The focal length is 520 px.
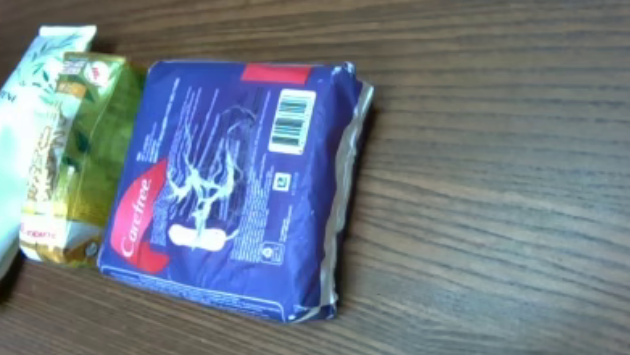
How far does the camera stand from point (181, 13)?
1.248 feet

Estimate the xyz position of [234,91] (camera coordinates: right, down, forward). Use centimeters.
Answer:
(-4.1, -4.4, 27.5)

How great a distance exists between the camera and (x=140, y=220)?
0.279 meters

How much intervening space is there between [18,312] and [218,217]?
0.209m

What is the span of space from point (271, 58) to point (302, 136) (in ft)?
0.344

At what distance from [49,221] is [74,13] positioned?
0.189 m

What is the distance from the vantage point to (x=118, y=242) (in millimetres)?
281

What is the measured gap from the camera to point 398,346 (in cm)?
26.7

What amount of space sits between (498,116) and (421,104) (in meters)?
0.044

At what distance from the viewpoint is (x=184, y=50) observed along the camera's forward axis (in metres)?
0.371

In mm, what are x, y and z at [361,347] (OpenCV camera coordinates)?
(25, 90, 274)

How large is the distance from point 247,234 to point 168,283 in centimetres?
5.0

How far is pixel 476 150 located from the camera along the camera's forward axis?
0.276 meters

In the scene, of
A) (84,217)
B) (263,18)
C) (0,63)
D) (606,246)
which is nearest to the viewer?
(606,246)

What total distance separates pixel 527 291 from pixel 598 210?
52 millimetres

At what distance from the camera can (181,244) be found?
262mm

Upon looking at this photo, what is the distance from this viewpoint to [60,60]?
0.373 meters

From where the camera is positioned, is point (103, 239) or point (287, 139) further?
point (103, 239)

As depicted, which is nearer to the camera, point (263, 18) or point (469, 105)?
point (469, 105)

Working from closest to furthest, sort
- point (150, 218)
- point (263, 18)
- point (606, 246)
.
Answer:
point (606, 246) < point (150, 218) < point (263, 18)

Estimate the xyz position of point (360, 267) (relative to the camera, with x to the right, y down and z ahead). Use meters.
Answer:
(0.025, 0.049, 0.286)

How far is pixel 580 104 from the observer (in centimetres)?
26.1

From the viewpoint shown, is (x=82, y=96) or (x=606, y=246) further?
(x=82, y=96)
